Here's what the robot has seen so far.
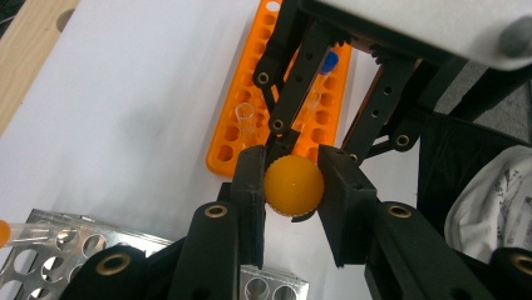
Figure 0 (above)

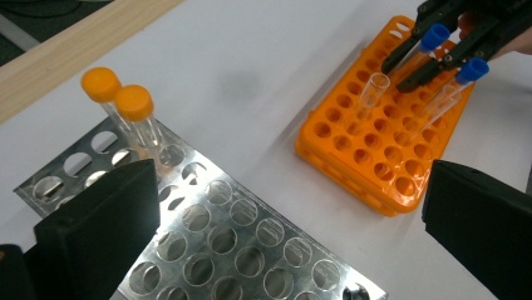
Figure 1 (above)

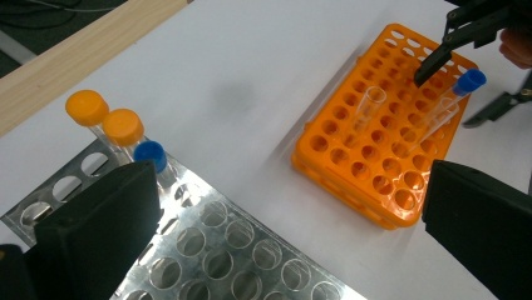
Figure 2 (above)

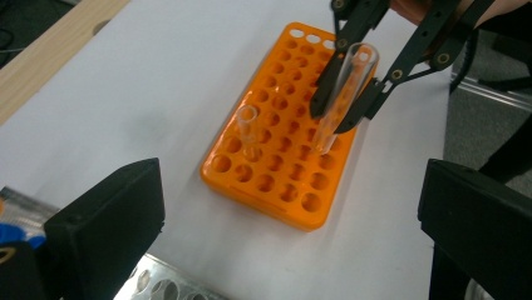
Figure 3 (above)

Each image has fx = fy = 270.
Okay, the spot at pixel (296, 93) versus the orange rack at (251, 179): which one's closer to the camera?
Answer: The orange rack at (251, 179) is the nearer one.
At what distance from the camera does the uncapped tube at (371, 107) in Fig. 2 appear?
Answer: Its depth is about 0.204 m.
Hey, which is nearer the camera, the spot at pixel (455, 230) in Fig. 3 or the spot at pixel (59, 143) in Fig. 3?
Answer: The spot at pixel (455, 230) in Fig. 3, by the look of it.
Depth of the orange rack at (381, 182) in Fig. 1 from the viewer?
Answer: Its depth is about 0.242 m.
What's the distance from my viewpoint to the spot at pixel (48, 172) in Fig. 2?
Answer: About 0.268 m from the camera.
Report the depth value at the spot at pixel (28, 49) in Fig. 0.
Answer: That's 0.387 m.
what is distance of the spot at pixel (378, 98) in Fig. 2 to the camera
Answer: Depth: 0.206 m.
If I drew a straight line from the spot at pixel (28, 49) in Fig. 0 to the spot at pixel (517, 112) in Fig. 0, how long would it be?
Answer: Straight line: 1.599 m.
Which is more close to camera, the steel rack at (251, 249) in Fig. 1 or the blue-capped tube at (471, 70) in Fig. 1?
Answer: The steel rack is nearer.
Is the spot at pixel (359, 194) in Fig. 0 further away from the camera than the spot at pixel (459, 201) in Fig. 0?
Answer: No.
